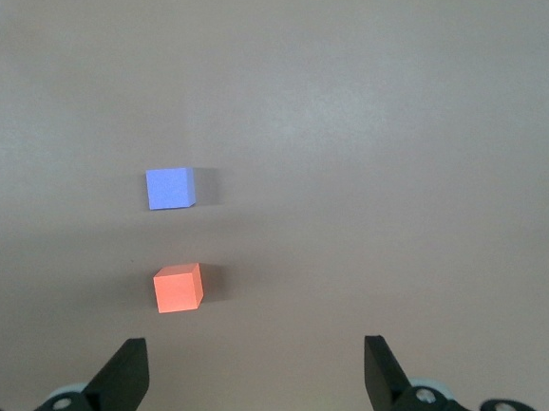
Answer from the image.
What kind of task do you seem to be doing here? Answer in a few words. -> Picking up or arranging blocks
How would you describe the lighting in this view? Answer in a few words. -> Soft and slightly dim, with shadows
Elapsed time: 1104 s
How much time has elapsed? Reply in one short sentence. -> The elapsed time is 1104 s.
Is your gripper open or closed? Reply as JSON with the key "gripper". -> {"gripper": "open"}
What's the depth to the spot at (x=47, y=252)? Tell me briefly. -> Roughly 63.3cm from the viewpoint.
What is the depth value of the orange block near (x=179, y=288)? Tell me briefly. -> 58.1cm.
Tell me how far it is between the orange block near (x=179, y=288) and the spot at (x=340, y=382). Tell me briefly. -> It comes to 35.4cm.
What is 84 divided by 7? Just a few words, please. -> It's 12
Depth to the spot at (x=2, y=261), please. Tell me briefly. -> Close to 63.3cm.
